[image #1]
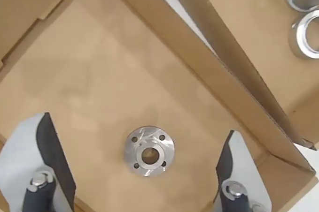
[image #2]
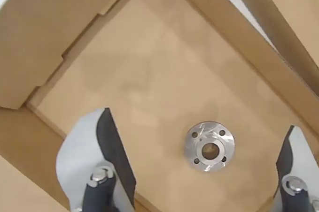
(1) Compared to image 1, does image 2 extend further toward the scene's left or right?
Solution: Left.
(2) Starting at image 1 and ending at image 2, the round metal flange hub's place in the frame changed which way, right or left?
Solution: Right.
